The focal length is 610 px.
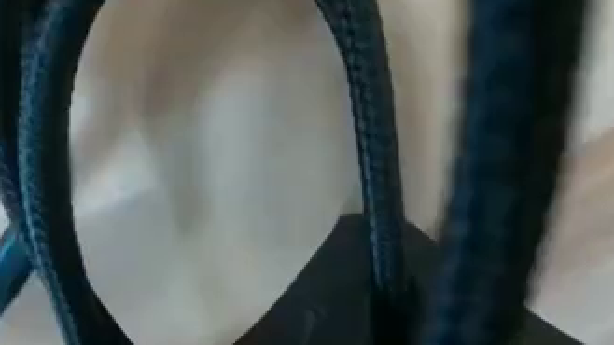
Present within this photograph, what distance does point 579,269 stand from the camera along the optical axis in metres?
0.121

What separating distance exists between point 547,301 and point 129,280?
0.086 m

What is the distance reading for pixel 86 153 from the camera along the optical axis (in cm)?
10.3

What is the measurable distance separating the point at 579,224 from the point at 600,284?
0.73 inches

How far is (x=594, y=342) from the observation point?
5.33 inches

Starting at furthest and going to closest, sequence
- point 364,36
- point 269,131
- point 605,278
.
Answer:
point 605,278 > point 269,131 > point 364,36

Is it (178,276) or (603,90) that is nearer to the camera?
(603,90)

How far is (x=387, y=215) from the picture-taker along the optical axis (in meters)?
0.088

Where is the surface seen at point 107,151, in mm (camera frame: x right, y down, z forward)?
(-34, -4, 103)

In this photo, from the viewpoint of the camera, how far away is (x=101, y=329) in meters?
0.103

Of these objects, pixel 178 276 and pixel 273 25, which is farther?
pixel 178 276

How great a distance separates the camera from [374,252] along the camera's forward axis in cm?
8.9

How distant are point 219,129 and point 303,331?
44mm

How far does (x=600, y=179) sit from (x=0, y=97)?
10.0 cm

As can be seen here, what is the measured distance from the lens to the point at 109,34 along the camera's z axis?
3.59 inches

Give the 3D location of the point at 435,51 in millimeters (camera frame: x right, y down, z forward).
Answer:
(20, -19, 92)

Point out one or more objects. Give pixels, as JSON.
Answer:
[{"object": "black cable", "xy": [357, 43]}]

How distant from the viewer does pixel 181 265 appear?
0.119 meters
